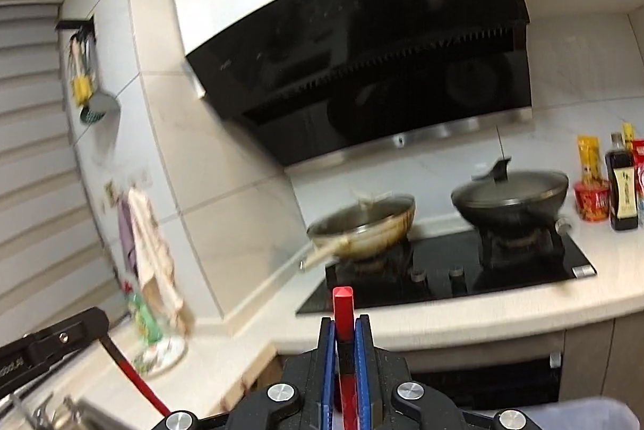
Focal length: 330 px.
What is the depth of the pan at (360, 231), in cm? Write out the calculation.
Physical size ~ 27.7 cm
Opposite edges: (311, 240), (412, 220)
Apparent size = sqrt((412 - 311)**2 + (240 - 220)**2) = 103 px
Distance = focal length * physical size / apparent size = 330 * 27.7 / 103 = 88.7 cm
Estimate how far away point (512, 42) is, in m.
0.662
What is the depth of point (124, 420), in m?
0.555
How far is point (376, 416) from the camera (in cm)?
7.1
